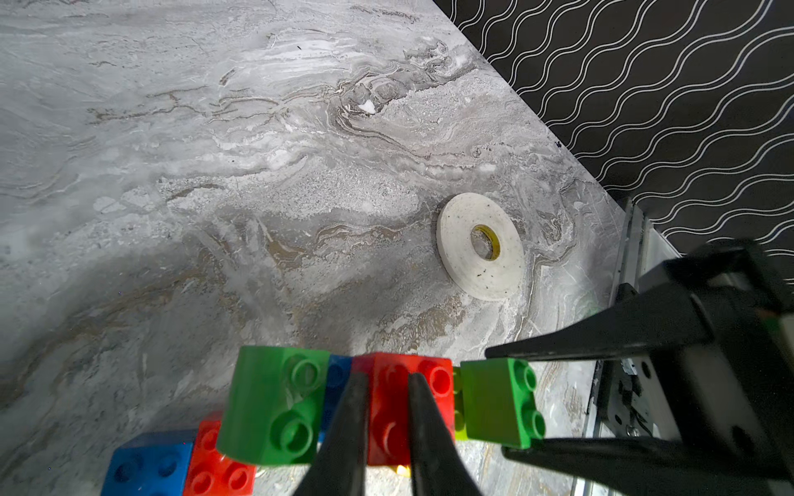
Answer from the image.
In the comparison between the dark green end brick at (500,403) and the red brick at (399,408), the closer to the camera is the red brick.
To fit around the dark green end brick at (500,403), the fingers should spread 0.03 m.
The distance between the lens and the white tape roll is 0.32 m.
